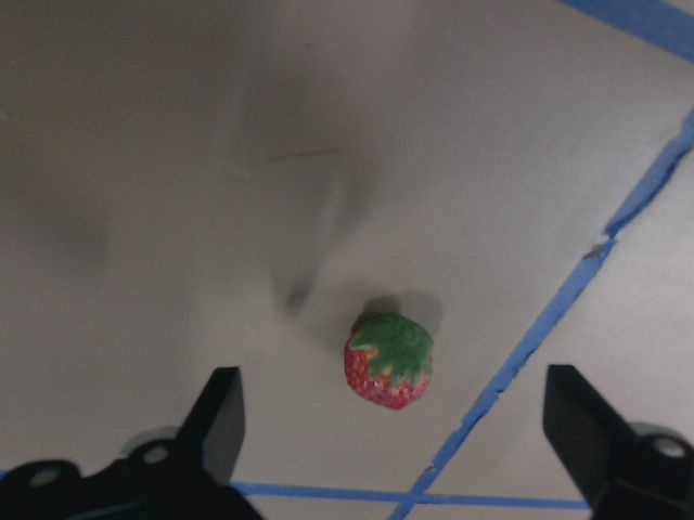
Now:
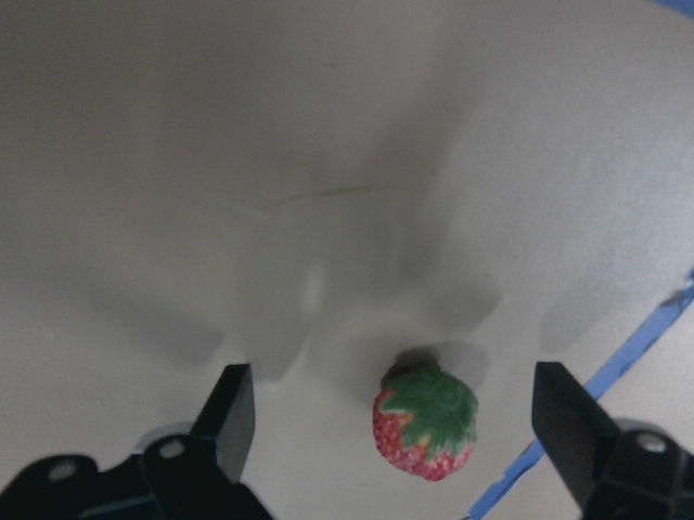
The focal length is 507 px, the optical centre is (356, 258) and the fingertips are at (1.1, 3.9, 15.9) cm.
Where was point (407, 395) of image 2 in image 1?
[373, 334]
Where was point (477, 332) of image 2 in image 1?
[432, 282]
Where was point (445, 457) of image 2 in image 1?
[405, 386]
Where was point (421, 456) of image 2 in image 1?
[385, 385]
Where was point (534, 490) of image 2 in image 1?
[489, 439]
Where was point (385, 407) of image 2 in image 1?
[354, 345]
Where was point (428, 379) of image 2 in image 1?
[391, 321]
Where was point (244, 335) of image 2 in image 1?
[229, 285]
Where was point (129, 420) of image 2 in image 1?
[129, 368]
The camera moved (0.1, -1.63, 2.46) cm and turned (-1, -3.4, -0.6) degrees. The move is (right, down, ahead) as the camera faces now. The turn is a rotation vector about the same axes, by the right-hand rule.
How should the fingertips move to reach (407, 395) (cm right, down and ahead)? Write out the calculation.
In image 1: (373, 334)
Lens distortion: small
Corrected for the turn = (373, 334) rotated by (1, 3.4, 0.6) degrees = (402, 326)
Parallax in y = 326 - 395 = -69 px
Pixels from centre = 326 - 258 = 68 px
Depth = (focal length * move down - pixels from centre * move ahead) / parallax = (507 * (-1.63) - 68 * 2.46) / (-69) = (-826.41 - 167.28) / (-69) = -993.69 / (-69) = 14.4 cm
Right of the camera = (x - centre x) * depth / focal length = (407 - 356) * 14.4 / 507 = 1.4 cm
Down from the camera = (y - centre y) * depth / focal length = (395 - 258) * 14.4 / 507 = 3.9 cm
Offset = (right, down, depth) - fingertips = (1.4, 3.9, 14.4) - (1.1, 3.9, 15.9) = (0.3, 0.0, -1.5) cm
Between the fingers? yes
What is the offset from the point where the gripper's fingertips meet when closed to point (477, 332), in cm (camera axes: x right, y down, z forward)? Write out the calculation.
In image 1: (432, 282)
Lens distortion: small
Corrected for the turn = (432, 282) rotated by (1, 3.4, 0.6) degrees = (463, 274)
Parallax in y = 274 - 332 = -58 px
Pixels from centre = 274 - 258 = 16 px
Depth = (focal length * move down - pixels from centre * move ahead) / parallax = (507 * (-1.63) - 16 * 2.46) / (-58) = (-826.41 - 39.36) / (-58) = -865.77 / (-58) = 14.9 cm
Right of the camera = (x - centre x) * depth / focal length = (477 - 356) * 14.9 / 507 = 3.6 cm
Down from the camera = (y - centre y) * depth / focal length = (332 - 258) * 14.9 / 507 = 2.2 cm
Offset = (right, down, depth) - fingertips = (3.6, 2.2, 14.9) - (1.1, 3.9, 15.9) = (2.5, -1.7, -1.0) cm
Between the fingers? no
